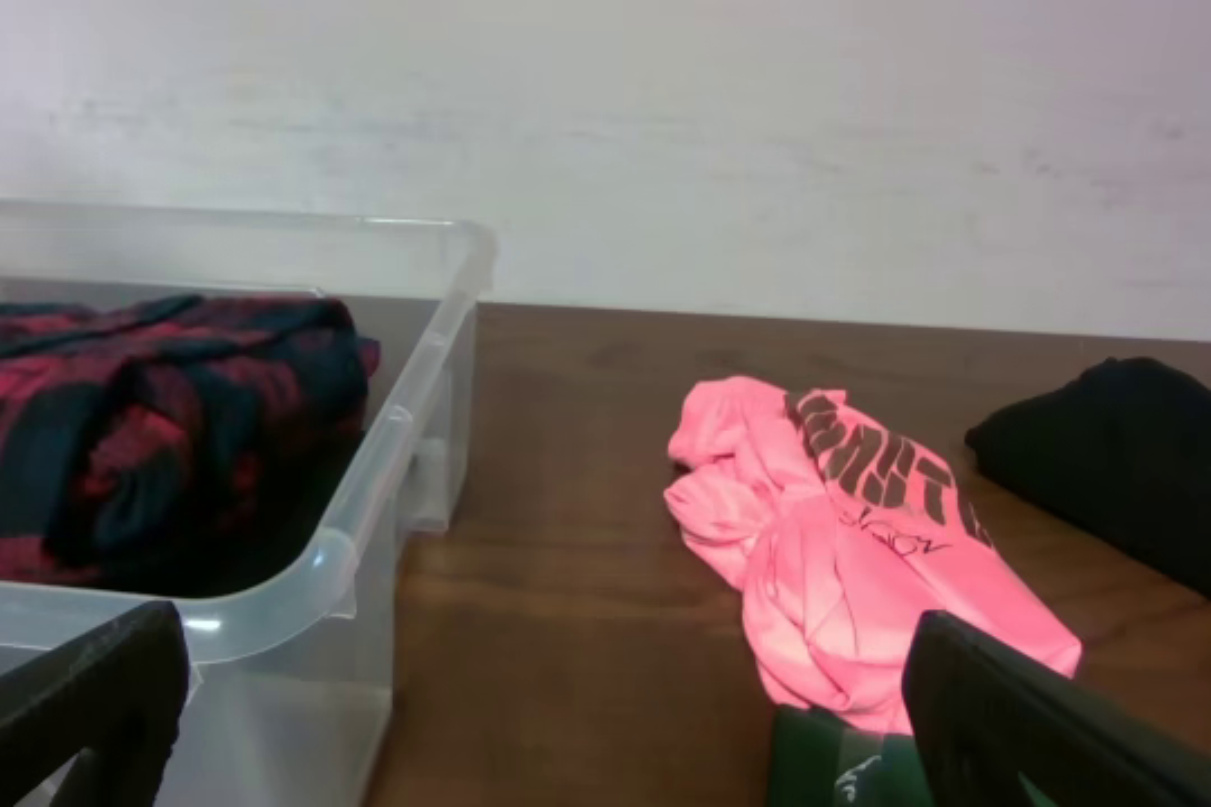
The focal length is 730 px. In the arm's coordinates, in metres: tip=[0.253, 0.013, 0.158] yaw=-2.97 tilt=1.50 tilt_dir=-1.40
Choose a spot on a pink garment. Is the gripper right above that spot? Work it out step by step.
Pink garment: at (817, 505)
Spot straight below the gripper: below the picture
Offset right in the picture ≈ 0.120 m
Offset up in the picture ≈ 0.201 m
Picture right, in the arm's axes = (cos(yaw), sin(yaw)) = (cos(-2.97), sin(-2.97)) = (-0.985, -0.171)
Picture up, in the arm's axes = (-sin(yaw), cos(yaw)) = (0.171, -0.985)
Move = offset right · picture right + offset up · picture up = 0.120 · (-0.985, -0.171) + 0.201 · (0.171, -0.985) = (-0.084, -0.219) m
New position = tip + move = (0.253, 0.013) + (-0.084, -0.219) = (0.169, -0.206) m
Distance to move = √((-0.084)² + (-0.219)²) = 0.235 m
Lined up (within 0.02 m)? 0.235 ≥ 0.02, so no
